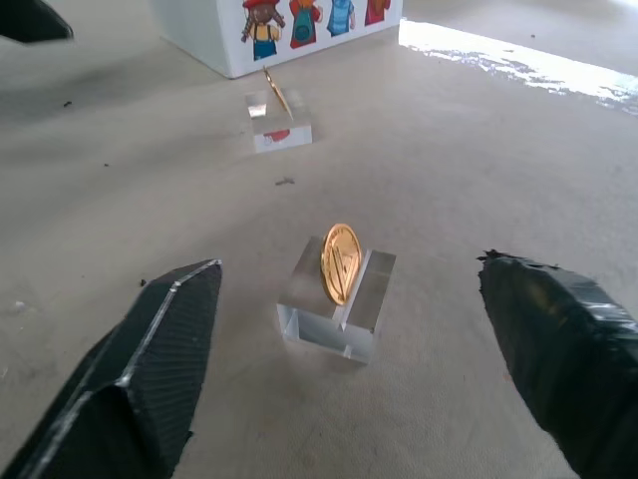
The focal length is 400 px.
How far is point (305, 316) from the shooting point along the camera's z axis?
0.114 metres

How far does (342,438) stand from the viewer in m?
0.103

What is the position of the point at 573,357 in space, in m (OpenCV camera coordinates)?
(0.045, 0.021, 0.066)

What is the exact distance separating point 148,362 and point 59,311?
95mm

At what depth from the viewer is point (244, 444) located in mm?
102

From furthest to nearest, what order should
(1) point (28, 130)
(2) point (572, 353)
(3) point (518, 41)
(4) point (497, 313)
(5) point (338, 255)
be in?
(3) point (518, 41) > (1) point (28, 130) > (5) point (338, 255) > (4) point (497, 313) > (2) point (572, 353)

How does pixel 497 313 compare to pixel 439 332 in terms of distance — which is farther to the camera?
pixel 439 332

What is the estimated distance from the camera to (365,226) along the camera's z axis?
0.530 ft

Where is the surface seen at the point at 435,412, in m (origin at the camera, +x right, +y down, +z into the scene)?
(0.034, 0.048, 0.107)

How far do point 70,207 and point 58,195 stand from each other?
1.3 centimetres

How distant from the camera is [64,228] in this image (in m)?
0.165

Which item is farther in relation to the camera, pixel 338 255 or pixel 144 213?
pixel 144 213

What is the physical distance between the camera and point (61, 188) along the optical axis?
7.30 inches

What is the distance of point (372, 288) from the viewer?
11.7 centimetres

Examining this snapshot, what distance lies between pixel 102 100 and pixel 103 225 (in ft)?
0.417

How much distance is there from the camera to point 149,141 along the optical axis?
0.213 metres

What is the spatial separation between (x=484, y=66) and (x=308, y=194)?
178 mm

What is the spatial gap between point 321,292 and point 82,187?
136mm

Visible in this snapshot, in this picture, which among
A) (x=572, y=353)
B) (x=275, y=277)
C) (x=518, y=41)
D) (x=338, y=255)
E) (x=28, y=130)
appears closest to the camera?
(x=572, y=353)

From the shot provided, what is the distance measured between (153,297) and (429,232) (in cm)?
11.5

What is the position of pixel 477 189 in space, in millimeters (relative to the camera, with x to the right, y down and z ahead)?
(74, -22, 176)

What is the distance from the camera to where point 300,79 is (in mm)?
262
